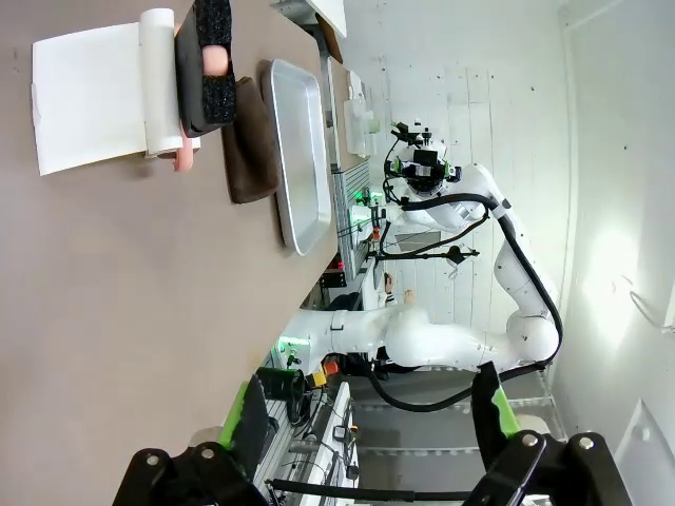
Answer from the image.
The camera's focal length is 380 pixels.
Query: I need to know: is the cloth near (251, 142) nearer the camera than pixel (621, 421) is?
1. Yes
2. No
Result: 1. Yes
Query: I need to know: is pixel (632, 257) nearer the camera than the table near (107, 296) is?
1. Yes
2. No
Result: 2. No
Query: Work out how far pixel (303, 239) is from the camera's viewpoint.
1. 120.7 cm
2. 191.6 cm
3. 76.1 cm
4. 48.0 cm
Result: 3. 76.1 cm
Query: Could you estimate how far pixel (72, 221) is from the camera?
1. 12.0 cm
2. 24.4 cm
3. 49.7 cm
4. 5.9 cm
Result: 2. 24.4 cm
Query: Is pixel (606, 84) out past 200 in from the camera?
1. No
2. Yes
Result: 1. No
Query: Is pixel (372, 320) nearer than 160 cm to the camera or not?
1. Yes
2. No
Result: 1. Yes
